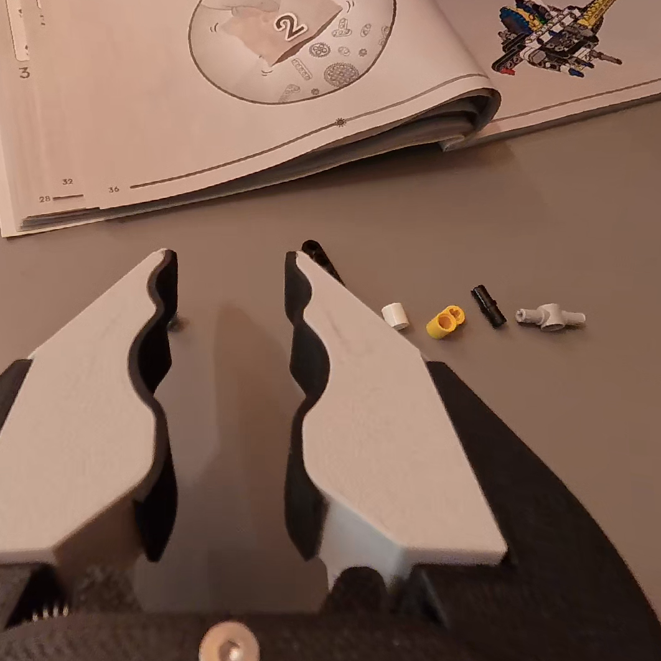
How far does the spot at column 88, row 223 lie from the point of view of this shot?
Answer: It's roughly 6.7 in from the lens.
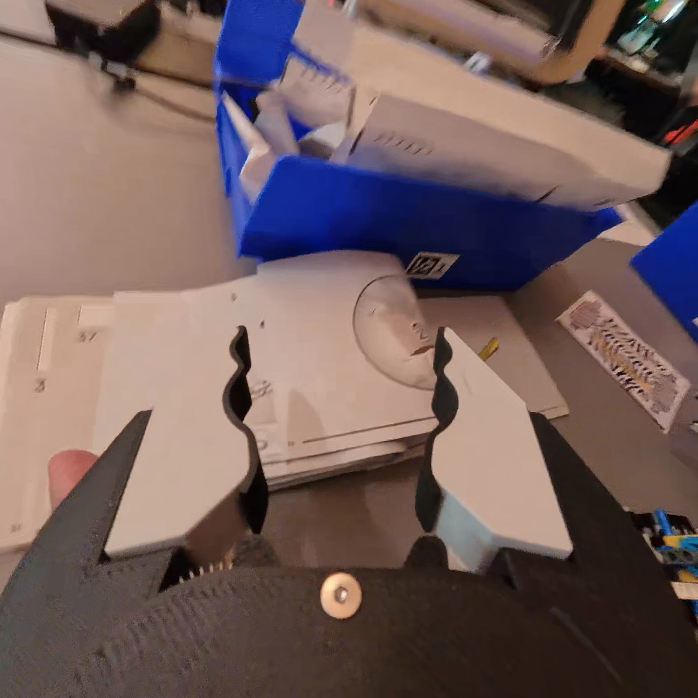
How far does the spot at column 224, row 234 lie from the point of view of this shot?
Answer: It's roughly 10.4 in from the lens.
